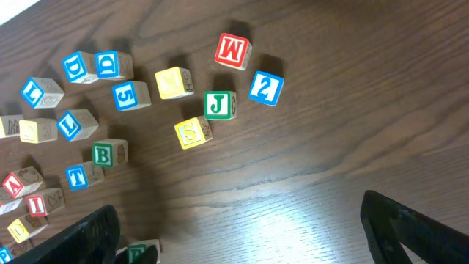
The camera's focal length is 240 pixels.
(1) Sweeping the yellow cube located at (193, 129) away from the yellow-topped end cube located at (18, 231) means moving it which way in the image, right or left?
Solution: Right.
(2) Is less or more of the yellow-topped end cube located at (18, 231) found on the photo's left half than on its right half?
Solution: More.
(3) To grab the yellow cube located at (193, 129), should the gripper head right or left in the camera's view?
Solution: Left.
